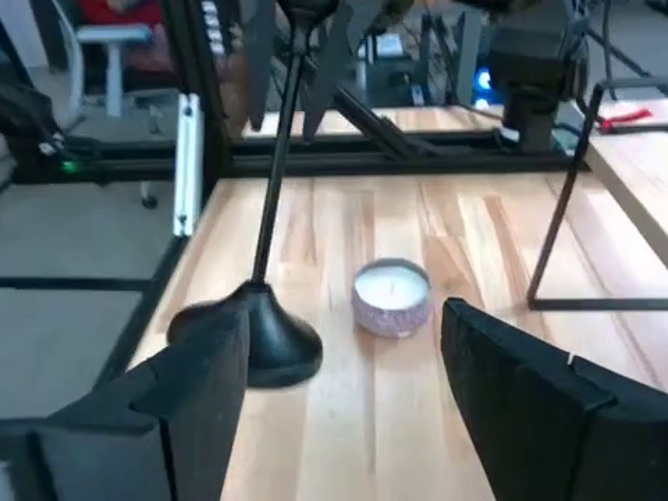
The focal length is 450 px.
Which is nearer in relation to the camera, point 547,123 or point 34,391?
point 547,123

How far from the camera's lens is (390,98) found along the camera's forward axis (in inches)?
88.30

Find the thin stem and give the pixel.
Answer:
(280, 167)

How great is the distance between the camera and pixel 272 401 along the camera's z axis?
0.313 m

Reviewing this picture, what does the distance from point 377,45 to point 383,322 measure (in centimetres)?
268.8

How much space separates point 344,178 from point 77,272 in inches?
62.13

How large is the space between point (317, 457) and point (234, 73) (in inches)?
15.40

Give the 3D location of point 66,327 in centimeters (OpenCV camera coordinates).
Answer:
(-91.6, 26.4, 150.4)

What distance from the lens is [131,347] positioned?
13.98 inches

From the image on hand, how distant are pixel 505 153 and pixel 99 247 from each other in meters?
1.772

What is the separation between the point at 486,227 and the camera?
44.8cm

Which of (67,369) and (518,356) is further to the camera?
(67,369)

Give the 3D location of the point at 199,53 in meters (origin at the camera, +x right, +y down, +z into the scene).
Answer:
(-0.136, -0.199, 0.451)

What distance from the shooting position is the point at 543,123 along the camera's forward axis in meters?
0.490

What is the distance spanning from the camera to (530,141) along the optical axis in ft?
1.656

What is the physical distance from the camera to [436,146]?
0.523 metres

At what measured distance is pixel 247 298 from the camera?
0.187m

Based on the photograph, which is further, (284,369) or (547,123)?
(547,123)
